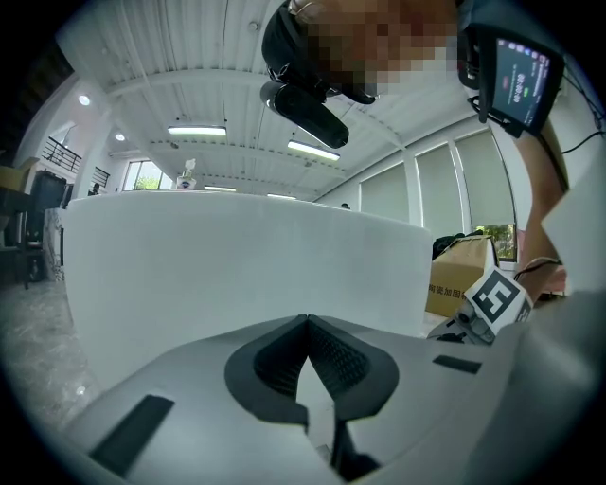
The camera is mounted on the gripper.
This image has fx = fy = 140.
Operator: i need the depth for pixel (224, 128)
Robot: Somewhere near 6.2 ft.
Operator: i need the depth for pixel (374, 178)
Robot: Somewhere near 10.9 ft.
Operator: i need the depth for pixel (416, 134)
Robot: Somewhere near 6.2 ft.
